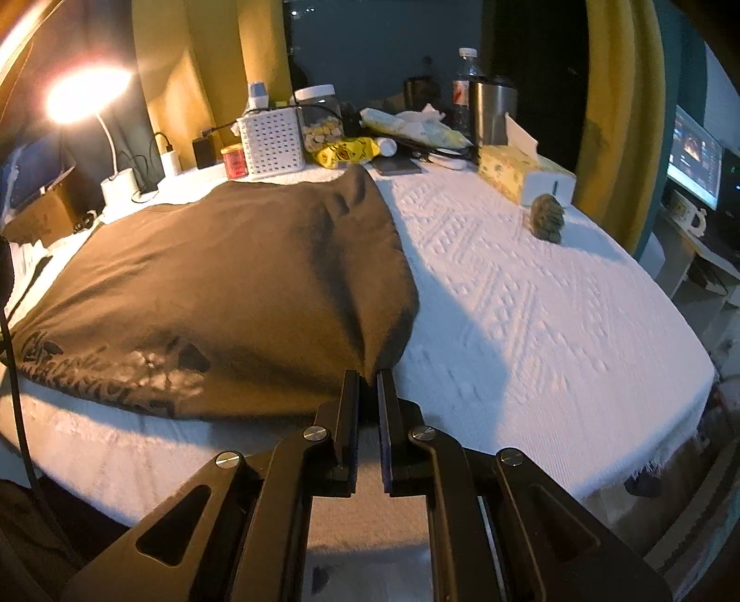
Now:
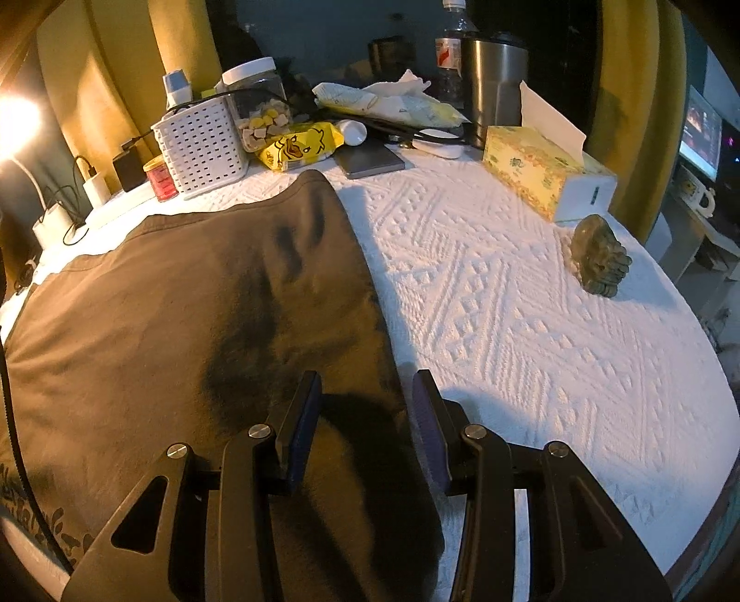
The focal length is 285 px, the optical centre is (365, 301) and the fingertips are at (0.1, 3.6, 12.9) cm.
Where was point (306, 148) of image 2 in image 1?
[352, 153]
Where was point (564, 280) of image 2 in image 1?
[519, 230]
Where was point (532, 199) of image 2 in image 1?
[507, 191]
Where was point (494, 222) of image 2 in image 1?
[476, 202]
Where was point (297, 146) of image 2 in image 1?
[346, 151]
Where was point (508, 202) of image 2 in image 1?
[490, 194]
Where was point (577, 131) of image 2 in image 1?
[535, 142]
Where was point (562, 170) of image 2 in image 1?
[524, 167]
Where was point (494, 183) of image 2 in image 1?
[484, 184]
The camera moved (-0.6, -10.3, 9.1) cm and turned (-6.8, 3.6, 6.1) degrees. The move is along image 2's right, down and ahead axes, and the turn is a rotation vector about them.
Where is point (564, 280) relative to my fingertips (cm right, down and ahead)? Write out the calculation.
In image 1: (519, 230)
Lens distortion: too large to triangulate
Depth by eye ≈ 16.1 cm
Right of the camera ≈ 13.6 cm
Down from the camera ≈ -1.5 cm
Offset = (right, down, depth) - fingertips = (13.6, -1.5, 16.1) - (0.1, 3.6, 12.9) = (13.5, -5.1, 3.2) cm
Between the fingers? no
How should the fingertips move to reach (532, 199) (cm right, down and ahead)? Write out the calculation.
In image 1: (507, 191)
Lens distortion: too large to triangulate
Depth by eye ≈ 21.2 cm
Right of the camera ≈ 14.9 cm
Down from the camera ≈ -9.2 cm
Offset = (right, down, depth) - fingertips = (14.9, -9.2, 21.2) - (0.1, 3.6, 12.9) = (14.8, -12.8, 8.3) cm
Between the fingers? no
